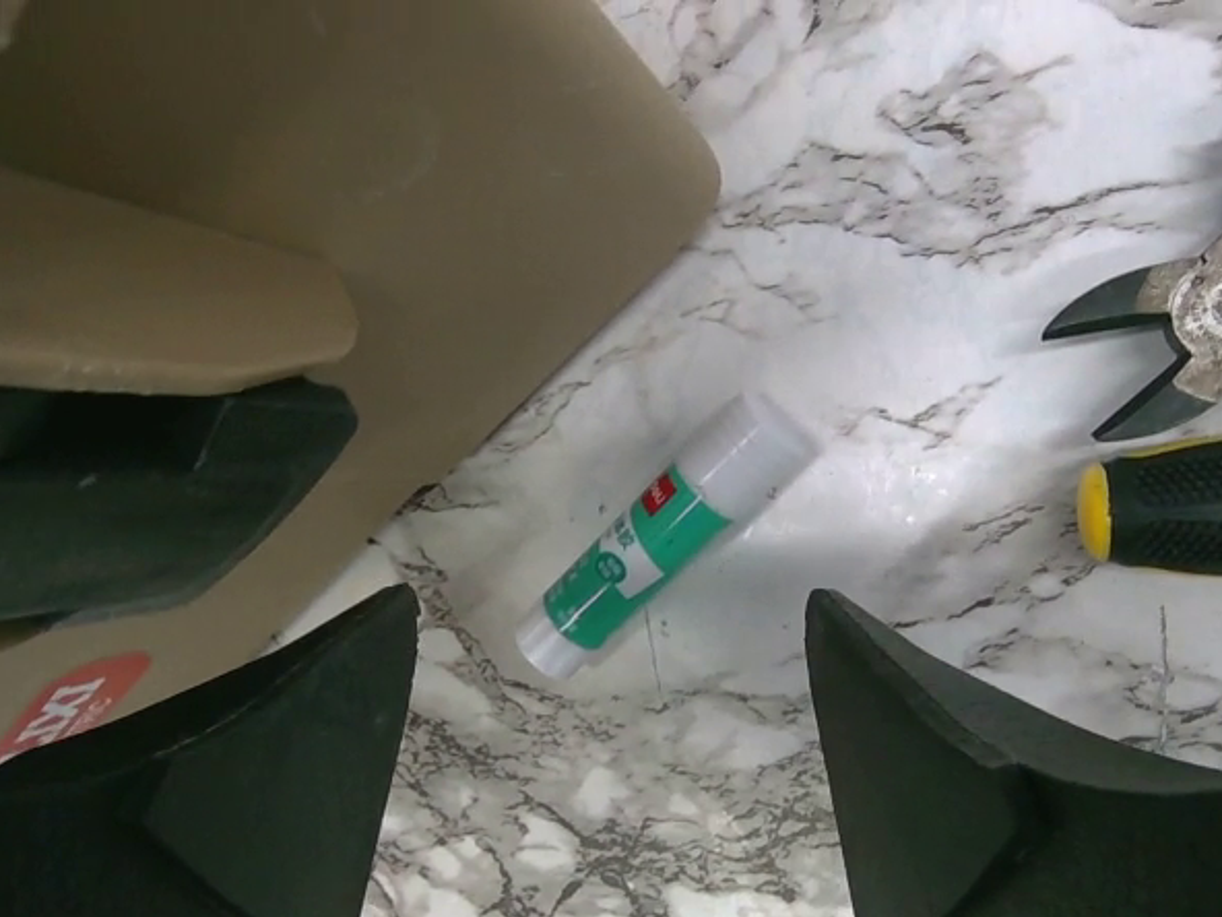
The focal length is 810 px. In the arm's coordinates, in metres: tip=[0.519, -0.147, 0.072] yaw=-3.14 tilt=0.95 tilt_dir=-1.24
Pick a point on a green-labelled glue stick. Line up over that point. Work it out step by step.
Green-labelled glue stick: at (748, 453)
Where the gripper would land: (706, 584)
Error right in the image ≈ 0.015 m
Error up in the image ≈ 0.030 m
Image right, in the arm's axes = (cos(yaw), sin(yaw)) = (cos(-3.14), sin(-3.14)) = (-1.000, -0.002)
Image up, in the arm's axes = (-sin(yaw), cos(yaw)) = (0.002, -1.000)
Move = error right · image right + error up · image up = 0.015 · (-1.000, -0.002) + 0.030 · (0.002, -1.000) = (-0.015, -0.030) m
New position = tip + move = (0.519, -0.147) + (-0.015, -0.030) = (0.504, -0.177) m
Length of the move = √((-0.015)² + (-0.030)²) = 0.034 m
Lined up already (within 0.02 m)? 0.034 ≥ 0.02, so no
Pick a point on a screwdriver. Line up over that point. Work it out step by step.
Screwdriver: at (1210, 504)
Where the gripper would land: (706, 584)
Error right in the image ≈ 0.098 m
Error up in the image ≈ 0.019 m
Image right, in the arm's axes = (cos(yaw), sin(yaw)) = (cos(-3.14), sin(-3.14)) = (-1.000, -0.002)
Image up, in the arm's axes = (-sin(yaw), cos(yaw)) = (0.002, -1.000)
Move = error right · image right + error up · image up = 0.098 · (-1.000, -0.002) + 0.019 · (0.002, -1.000) = (-0.098, -0.019) m
New position = tip + move = (0.519, -0.147) + (-0.098, -0.019) = (0.421, -0.166) m
Length of the move = √((-0.098)² + (-0.019)²) = 0.100 m
Lined up already (within 0.02 m)? 0.100 ≥ 0.02, so no
